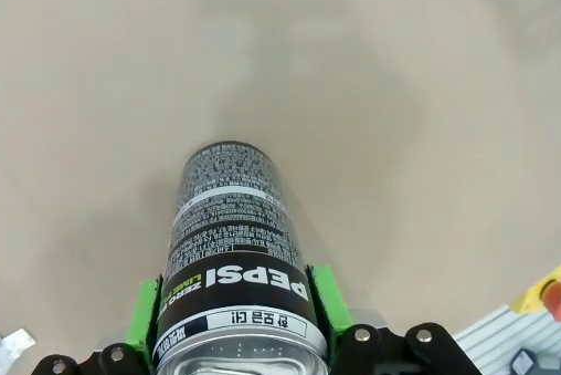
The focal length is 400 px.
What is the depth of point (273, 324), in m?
0.099
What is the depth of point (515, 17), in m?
0.195
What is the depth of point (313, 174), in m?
0.233
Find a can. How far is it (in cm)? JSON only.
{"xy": [239, 353], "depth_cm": 9.8}
